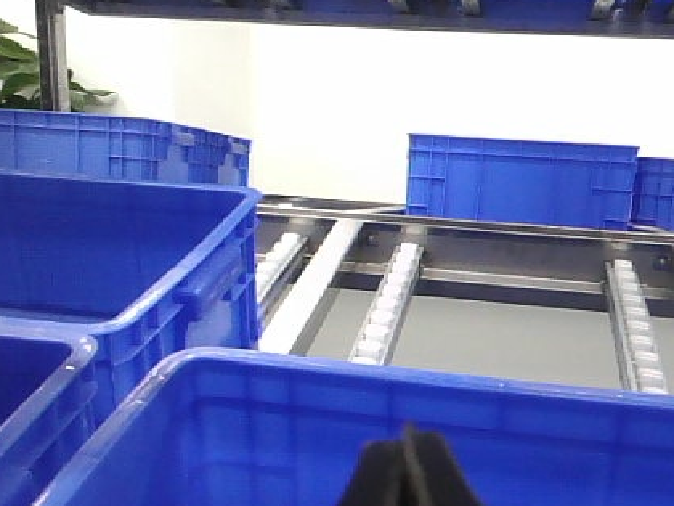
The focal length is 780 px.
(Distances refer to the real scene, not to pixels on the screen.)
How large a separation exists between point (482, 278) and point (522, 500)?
2.066 feet

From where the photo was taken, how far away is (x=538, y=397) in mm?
451

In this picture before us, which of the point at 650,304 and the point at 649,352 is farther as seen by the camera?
the point at 650,304

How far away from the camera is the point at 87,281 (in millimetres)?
878

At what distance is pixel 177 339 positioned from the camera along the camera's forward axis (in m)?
0.626

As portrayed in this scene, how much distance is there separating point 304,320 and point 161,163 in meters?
0.862

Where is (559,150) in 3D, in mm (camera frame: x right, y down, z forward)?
(393, -182, 1374)

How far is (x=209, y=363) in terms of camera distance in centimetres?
49.8

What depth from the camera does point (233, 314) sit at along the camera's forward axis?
0.759 metres

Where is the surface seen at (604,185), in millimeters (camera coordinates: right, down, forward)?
(474, -120, 1372)

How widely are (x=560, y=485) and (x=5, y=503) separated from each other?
1.019 feet

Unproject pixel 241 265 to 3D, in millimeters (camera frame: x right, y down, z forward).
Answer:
(-90, 12, 758)

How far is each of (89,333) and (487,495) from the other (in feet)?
0.908

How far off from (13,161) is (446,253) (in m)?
0.954

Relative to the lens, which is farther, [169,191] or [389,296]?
[389,296]

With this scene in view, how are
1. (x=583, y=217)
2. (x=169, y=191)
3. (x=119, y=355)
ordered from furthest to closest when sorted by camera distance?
1. (x=583, y=217)
2. (x=169, y=191)
3. (x=119, y=355)

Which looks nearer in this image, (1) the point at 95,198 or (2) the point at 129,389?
(2) the point at 129,389

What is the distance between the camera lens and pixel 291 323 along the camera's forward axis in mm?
854

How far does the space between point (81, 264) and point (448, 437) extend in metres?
0.533

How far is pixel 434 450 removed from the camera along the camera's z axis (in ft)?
0.349

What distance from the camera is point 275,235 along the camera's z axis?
1.160m

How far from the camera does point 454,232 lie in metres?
1.099

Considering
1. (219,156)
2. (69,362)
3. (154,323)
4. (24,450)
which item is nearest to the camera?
(24,450)
